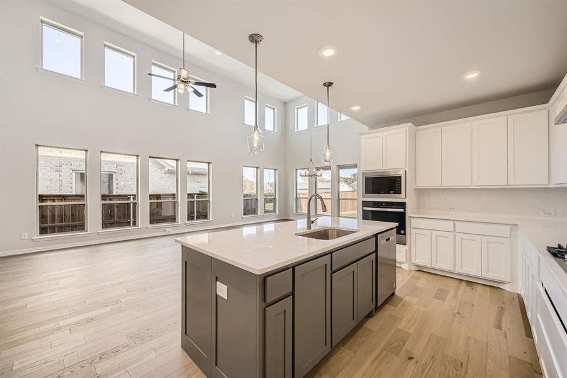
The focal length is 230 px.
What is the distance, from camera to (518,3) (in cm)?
171

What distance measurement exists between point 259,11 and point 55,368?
10.1 ft

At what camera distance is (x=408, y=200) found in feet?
12.6

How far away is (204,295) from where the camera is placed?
1.68m

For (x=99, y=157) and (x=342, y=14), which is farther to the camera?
(x=99, y=157)

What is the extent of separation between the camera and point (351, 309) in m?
2.07

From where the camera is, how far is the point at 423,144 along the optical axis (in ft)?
12.9

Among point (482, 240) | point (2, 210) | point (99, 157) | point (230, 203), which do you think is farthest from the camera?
point (230, 203)

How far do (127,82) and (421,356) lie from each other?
760 centimetres

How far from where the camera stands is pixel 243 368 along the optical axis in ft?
4.49

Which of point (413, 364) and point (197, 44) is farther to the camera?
point (197, 44)

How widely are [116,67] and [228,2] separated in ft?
18.7

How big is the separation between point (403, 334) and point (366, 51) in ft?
8.99

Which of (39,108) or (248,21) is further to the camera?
(39,108)

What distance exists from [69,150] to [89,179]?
2.31 feet

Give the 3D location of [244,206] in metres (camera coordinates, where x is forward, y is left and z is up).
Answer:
(8.39, 1.40, -0.62)

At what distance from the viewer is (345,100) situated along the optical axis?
3594 mm

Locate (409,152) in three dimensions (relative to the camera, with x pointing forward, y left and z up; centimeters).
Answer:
(385, -208, 60)

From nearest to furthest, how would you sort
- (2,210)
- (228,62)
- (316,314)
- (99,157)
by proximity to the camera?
(316,314)
(2,210)
(99,157)
(228,62)

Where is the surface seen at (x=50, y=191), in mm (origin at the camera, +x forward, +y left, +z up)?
(4910, 4911, -60)

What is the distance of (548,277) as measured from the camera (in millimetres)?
1487

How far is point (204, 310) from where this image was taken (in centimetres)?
168

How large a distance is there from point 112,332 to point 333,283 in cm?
208
